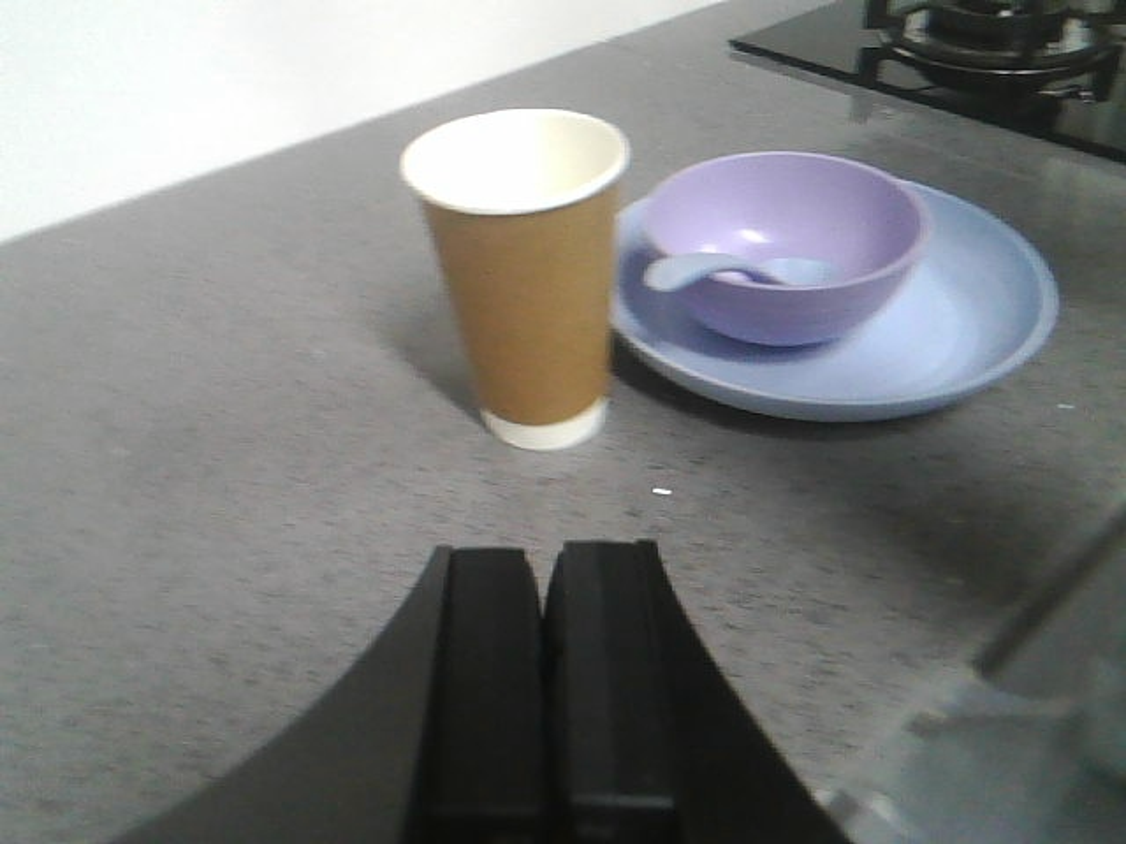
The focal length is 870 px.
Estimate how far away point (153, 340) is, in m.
0.497
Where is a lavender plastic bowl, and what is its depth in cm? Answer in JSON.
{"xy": [767, 210], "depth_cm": 48.8}
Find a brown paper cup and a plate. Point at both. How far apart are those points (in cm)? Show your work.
Brown paper cup: at (514, 185), depth ≈ 38.5 cm
Plate: at (975, 308), depth ≈ 44.3 cm
Offset across the image ≈ 23.6 cm
Depth offset = 44.3 − 38.5 = 5.8 cm
Straight-line distance = √(offset across the image² + depth offset²) = √(23.6² + 5.8²) = 24.3 cm
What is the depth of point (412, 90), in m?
0.741
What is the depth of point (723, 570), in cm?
33.9
